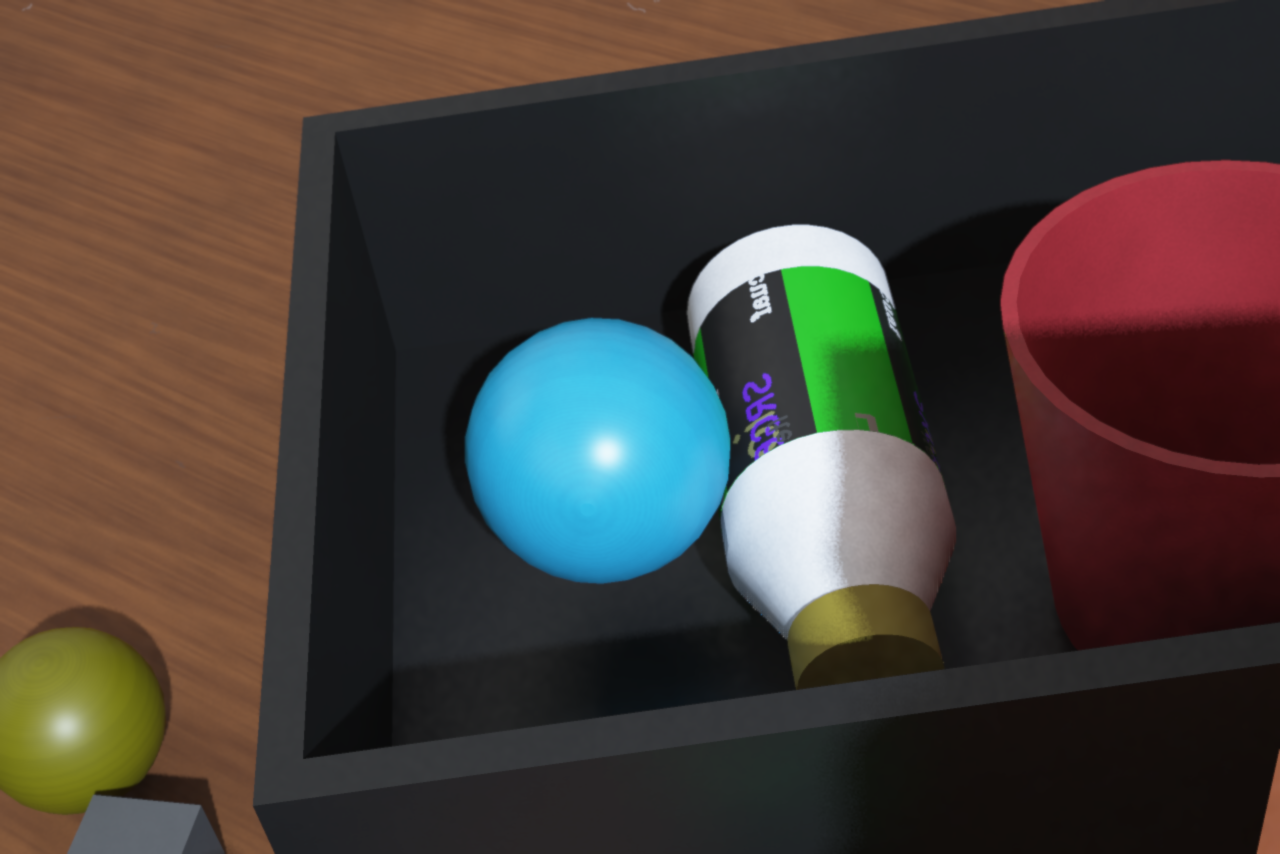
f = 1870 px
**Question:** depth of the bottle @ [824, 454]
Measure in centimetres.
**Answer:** Depth: 38.7 cm.

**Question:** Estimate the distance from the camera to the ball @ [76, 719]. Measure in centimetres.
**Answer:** 38.3 cm from the camera.

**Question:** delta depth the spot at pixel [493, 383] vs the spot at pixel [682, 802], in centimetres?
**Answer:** 6.6 cm farther.

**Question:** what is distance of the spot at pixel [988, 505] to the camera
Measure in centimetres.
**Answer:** About 43.8 cm from the camera.

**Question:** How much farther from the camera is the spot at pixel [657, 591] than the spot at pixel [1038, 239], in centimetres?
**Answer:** Around 5.8 cm deeper.

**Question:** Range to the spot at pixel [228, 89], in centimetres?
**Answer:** The spot at pixel [228, 89] sits about 60.5 cm away.

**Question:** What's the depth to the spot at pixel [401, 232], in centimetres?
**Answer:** Roughly 47.3 cm from the viewpoint.

